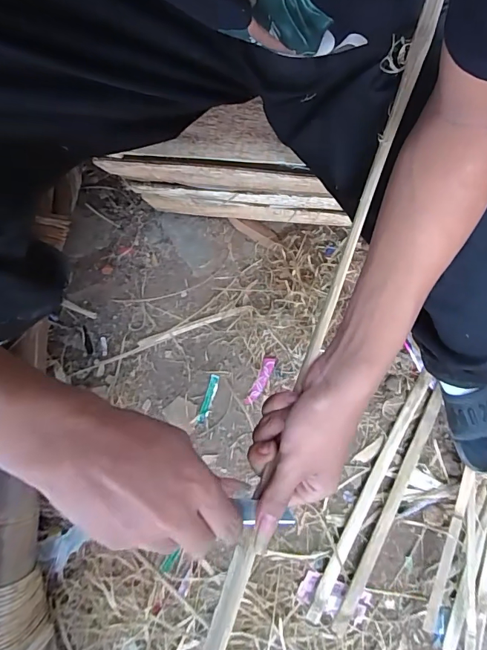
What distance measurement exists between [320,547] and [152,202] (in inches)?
26.38

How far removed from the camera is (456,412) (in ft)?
2.343

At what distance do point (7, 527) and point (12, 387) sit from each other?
448 mm

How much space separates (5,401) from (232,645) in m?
0.766

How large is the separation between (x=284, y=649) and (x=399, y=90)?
2.918 feet

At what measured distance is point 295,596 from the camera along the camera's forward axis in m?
0.844

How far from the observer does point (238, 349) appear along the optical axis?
856 millimetres

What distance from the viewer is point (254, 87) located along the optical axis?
375mm

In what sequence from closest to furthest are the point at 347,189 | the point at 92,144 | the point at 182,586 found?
the point at 92,144 → the point at 347,189 → the point at 182,586

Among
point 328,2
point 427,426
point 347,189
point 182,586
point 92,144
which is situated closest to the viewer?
point 328,2

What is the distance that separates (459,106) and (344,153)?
0.151 meters

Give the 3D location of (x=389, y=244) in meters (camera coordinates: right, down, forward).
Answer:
(0.114, -0.064, 0.309)

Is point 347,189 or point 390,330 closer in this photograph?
point 390,330

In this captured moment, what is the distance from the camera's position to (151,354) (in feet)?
2.876

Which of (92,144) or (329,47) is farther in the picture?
(92,144)

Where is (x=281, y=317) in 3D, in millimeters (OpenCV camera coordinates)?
(80, -26, 830)

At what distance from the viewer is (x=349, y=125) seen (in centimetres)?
38.2

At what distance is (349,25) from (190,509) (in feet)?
1.275

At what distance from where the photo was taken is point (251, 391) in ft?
2.795

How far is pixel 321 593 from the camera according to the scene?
0.825m

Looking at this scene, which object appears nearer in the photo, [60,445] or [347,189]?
[60,445]

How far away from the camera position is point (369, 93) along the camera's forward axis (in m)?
0.359

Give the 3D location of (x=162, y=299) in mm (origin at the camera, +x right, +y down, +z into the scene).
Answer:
(-148, -66, 870)
